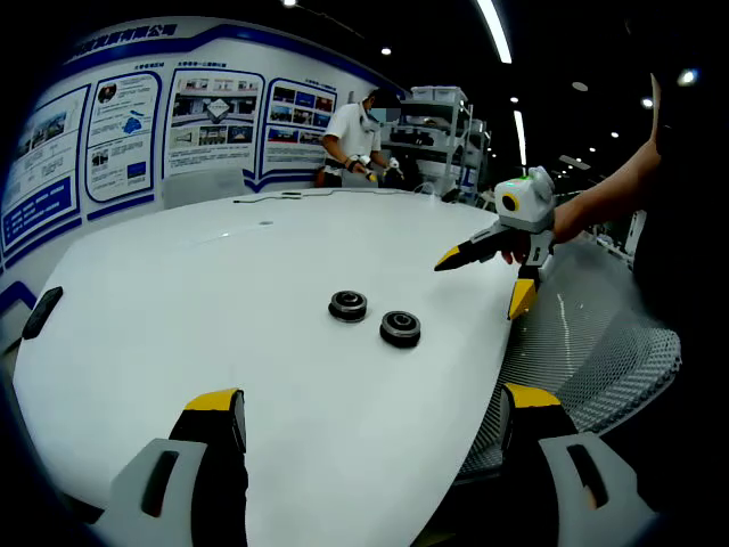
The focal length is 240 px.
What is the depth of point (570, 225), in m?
0.26
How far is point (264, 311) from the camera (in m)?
0.27
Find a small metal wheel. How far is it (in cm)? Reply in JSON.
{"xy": [347, 307], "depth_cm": 26.6}
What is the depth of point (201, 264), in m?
0.35
